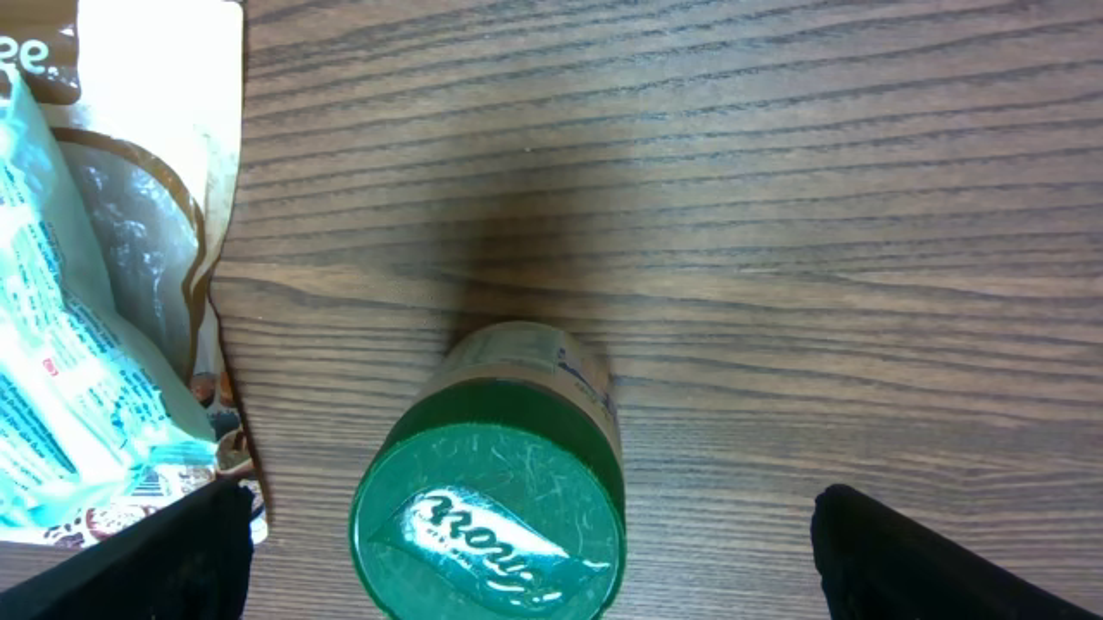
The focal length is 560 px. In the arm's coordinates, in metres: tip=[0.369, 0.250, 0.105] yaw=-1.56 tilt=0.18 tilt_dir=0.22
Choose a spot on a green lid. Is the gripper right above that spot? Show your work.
Green lid: at (488, 517)
Going straight down, the gripper lands at: (552, 427)
Offset right in the picture: about -0.014 m
Offset up in the picture: about -0.019 m
Picture right, in the arm's axes = (cos(yaw), sin(yaw)) = (cos(-1.56), sin(-1.56)) = (0.011, -1.000)
Picture up, in the arm's axes = (-sin(yaw), cos(yaw)) = (1.000, 0.011)
Move = offset right * picture right + offset up * picture up = -0.014 * (0.011, -1.000) + (-0.019) * (1.000, 0.011) = (-0.019, 0.014) m
New position = tip + move = (0.369, 0.250) + (-0.019, 0.014) = (0.350, 0.264) m
Length of the move = sqrt((-0.019)^2 + 0.014^2) = 0.024 m
Lined up (within 0.02 m)? 0.024 >= 0.02, so no
